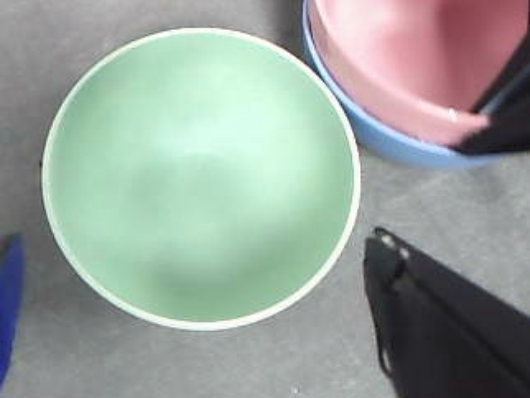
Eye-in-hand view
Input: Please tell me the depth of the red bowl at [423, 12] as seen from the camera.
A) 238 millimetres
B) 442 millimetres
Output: B
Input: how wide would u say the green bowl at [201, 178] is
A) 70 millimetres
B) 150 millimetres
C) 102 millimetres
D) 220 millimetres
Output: B
